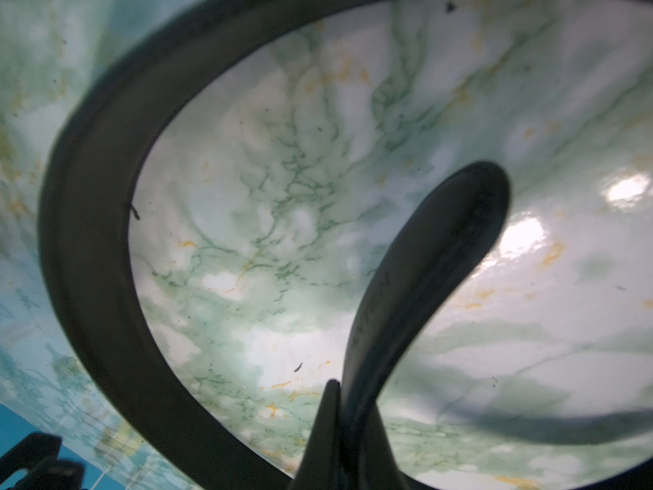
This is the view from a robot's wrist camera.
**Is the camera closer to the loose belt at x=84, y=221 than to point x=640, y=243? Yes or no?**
No.

